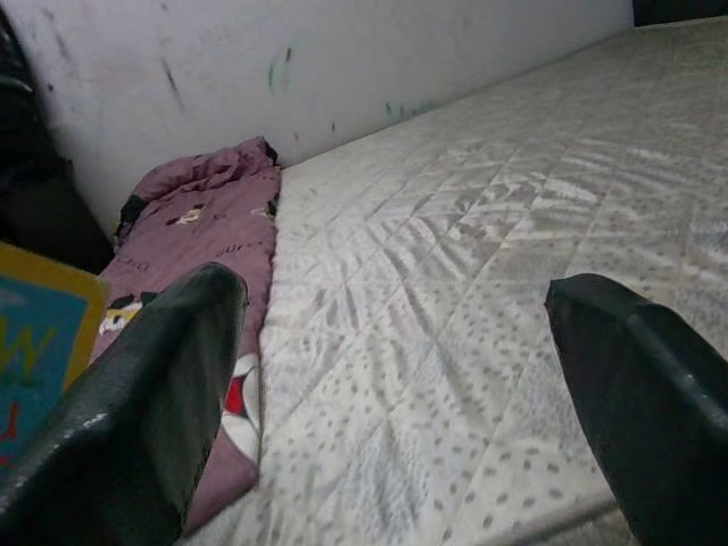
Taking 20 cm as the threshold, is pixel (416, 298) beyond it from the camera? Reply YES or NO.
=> YES
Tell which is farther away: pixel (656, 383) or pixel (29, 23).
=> Pixel (29, 23) sits farther back.
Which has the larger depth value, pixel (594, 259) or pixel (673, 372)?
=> Pixel (594, 259), it's more distant.
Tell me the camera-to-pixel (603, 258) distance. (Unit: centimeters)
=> About 47.3 cm.
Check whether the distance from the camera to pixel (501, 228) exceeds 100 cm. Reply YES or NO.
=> NO
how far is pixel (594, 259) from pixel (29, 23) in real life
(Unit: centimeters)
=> Roughly 146.3 cm in a straight line.
